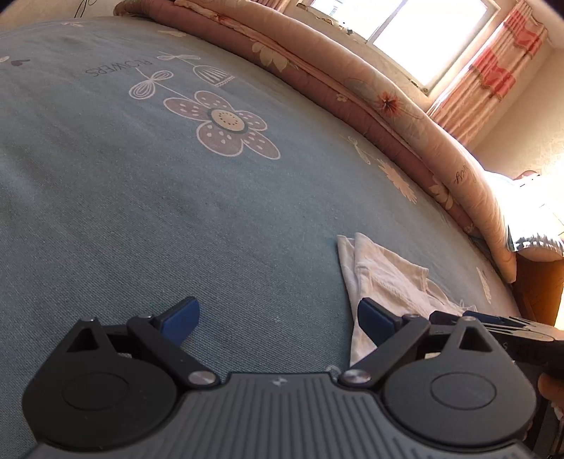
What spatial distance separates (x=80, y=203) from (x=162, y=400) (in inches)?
6.57

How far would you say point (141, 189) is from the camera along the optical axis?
18.9 cm

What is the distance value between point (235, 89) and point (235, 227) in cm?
35.1

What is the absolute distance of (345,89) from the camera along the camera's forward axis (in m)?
0.678

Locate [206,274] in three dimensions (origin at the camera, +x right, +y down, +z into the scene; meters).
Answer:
(-0.050, 0.025, 0.176)

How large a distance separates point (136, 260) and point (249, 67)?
2.151 feet

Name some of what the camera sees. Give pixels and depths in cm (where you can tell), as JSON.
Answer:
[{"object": "bright window", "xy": [416, 31]}, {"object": "shirt", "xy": [384, 275], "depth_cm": 27.7}]

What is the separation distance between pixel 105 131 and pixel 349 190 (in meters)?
0.343

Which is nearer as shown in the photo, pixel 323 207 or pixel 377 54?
pixel 323 207

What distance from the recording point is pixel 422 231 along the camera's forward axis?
48.9 centimetres

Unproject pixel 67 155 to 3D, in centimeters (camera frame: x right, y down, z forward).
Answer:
(-18.1, -7.1, 16.1)

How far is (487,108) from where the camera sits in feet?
4.977

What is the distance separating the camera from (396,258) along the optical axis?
33.4cm

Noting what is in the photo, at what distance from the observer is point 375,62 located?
1769 millimetres

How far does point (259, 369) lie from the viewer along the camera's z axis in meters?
0.150

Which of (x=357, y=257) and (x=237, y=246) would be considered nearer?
(x=237, y=246)

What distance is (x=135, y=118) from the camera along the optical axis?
238 millimetres
